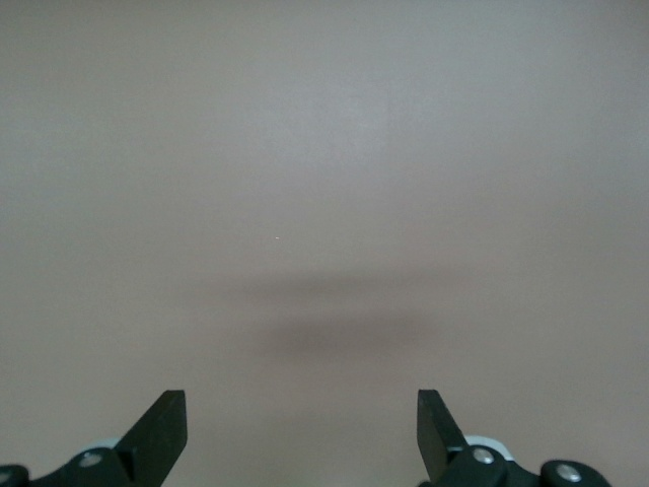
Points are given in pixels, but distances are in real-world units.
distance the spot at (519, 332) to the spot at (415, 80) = 409 mm
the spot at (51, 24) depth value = 558 mm
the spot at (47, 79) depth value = 571 mm
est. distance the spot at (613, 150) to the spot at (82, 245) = 805 mm
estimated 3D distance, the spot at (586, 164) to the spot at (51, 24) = 795 mm
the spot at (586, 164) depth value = 564 mm
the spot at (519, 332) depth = 605 mm
